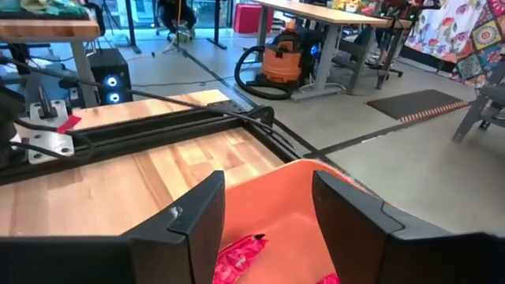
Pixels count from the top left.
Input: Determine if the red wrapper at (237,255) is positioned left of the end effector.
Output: Yes
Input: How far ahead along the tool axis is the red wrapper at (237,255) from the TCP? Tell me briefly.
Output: 9.6 cm ahead.
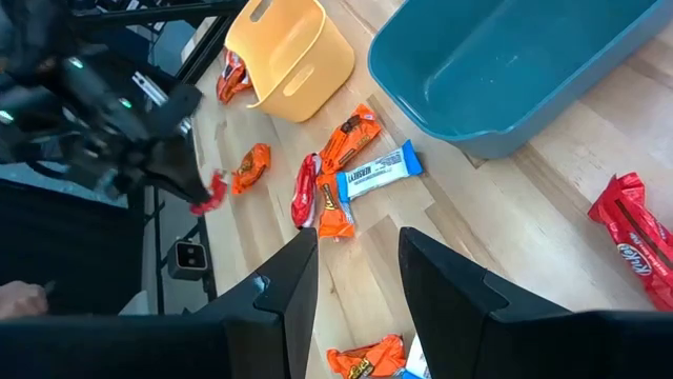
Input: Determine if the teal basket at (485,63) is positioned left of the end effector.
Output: No
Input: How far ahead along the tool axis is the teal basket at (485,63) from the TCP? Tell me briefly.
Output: 22.1 cm ahead.
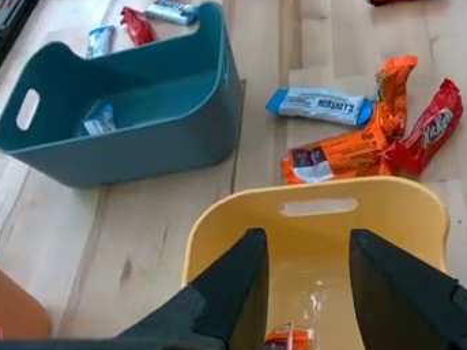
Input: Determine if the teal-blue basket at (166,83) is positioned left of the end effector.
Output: Yes
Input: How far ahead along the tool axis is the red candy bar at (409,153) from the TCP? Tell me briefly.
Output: 21.0 cm ahead.
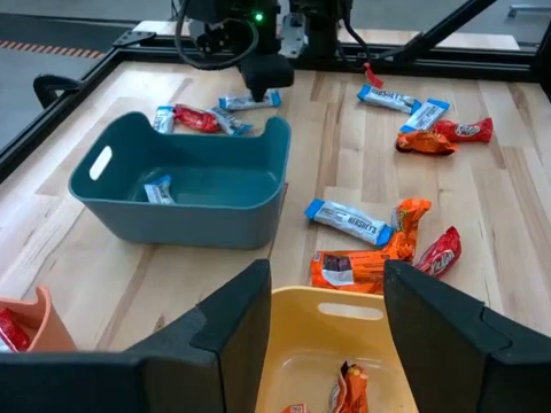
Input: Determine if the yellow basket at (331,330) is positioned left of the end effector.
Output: No
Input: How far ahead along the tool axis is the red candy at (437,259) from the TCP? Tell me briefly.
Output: 21.4 cm ahead.
